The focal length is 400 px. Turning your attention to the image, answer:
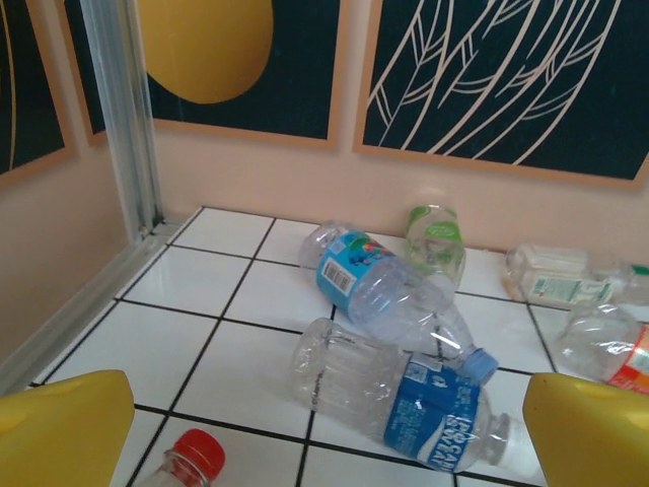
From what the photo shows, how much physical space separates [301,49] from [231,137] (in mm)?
133

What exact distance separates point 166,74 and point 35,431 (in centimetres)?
47.3

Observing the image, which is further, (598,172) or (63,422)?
(598,172)

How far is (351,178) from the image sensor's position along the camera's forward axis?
49.2 centimetres

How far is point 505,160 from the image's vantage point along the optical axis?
455 millimetres

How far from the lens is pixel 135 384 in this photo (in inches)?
11.75

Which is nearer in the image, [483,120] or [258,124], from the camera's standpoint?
[483,120]

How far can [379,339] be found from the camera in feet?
1.093

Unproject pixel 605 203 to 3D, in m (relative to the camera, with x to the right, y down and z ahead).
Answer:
(0.330, -0.049, 0.462)

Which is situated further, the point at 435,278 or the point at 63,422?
the point at 435,278

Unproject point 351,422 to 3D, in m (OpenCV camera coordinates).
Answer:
(0.020, 0.121, 0.273)

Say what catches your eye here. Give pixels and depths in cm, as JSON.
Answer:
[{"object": "red-capped bottle", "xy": [190, 459], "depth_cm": 21.5}]

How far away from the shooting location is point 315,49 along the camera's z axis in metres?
0.424

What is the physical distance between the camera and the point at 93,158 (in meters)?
0.442

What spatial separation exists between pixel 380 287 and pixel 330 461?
0.135 m

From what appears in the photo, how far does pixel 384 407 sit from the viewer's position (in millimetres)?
246

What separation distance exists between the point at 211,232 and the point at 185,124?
136 mm

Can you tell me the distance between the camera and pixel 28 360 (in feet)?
1.016
